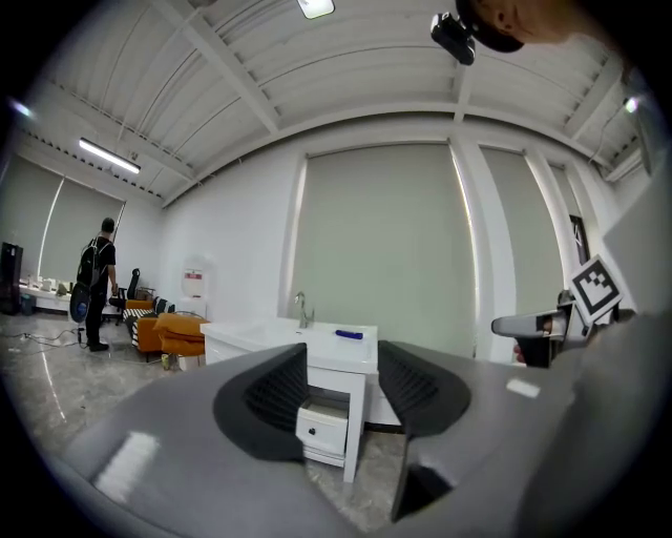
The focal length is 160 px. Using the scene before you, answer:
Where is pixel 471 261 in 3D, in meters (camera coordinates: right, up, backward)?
(1.023, 0.043, -1.009)

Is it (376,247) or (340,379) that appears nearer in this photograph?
(340,379)

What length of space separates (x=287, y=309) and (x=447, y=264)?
1.361m

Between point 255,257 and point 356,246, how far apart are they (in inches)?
35.68

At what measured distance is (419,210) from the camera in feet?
3.879

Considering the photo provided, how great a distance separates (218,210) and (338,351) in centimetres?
214.5

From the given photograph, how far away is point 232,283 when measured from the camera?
1.384 meters

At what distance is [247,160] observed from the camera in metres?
1.716

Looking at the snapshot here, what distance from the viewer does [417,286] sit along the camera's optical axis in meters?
1.097

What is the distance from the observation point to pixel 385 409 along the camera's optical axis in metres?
0.860

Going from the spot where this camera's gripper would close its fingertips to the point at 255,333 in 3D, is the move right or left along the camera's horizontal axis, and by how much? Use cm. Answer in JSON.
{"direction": "left", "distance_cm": 57.1}

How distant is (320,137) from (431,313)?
6.431 feet

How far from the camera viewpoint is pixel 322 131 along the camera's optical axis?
4.617 ft

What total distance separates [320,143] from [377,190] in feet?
2.769

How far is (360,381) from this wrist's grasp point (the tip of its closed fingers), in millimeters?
563

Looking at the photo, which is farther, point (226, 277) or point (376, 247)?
point (226, 277)

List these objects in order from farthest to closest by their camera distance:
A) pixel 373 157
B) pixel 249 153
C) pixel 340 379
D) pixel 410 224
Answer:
pixel 249 153
pixel 373 157
pixel 410 224
pixel 340 379

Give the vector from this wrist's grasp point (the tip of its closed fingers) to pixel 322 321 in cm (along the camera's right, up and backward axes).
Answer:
(-14.0, -38.8, -112.9)

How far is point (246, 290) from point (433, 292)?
155.9cm

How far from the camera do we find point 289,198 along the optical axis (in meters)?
1.346

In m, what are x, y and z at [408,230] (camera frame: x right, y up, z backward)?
(0.555, 0.287, -1.181)

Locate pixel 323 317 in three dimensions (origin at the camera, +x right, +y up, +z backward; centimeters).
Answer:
(-12.3, -41.6, -124.3)

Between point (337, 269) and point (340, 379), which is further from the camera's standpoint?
point (337, 269)

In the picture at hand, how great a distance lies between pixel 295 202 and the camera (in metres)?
1.449

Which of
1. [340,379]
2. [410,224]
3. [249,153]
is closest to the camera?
[340,379]

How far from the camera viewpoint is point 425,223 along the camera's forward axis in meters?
1.153

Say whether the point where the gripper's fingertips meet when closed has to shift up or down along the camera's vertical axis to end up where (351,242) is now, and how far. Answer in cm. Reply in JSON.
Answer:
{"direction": "up", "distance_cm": 25.6}
